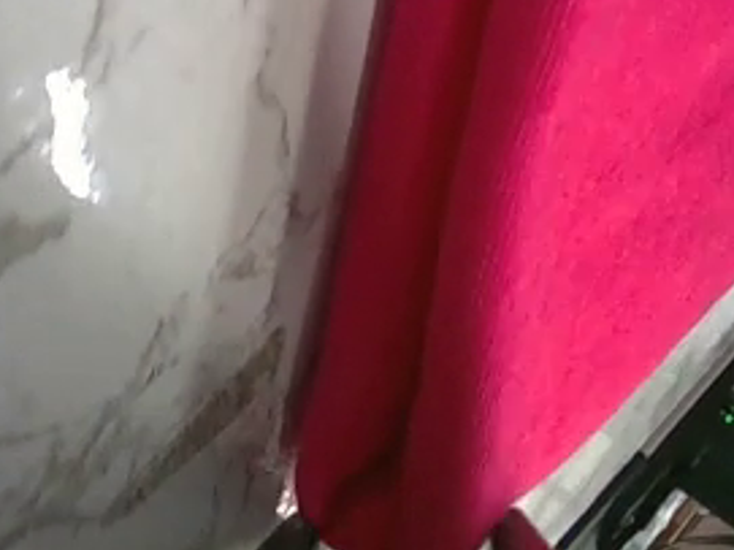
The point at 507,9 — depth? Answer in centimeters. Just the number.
8.6
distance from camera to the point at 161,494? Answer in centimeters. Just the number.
11.1
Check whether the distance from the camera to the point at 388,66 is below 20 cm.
yes
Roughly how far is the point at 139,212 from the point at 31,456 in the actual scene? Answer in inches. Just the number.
0.9
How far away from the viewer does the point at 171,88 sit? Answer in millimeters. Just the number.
76
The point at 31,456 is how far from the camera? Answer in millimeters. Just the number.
87
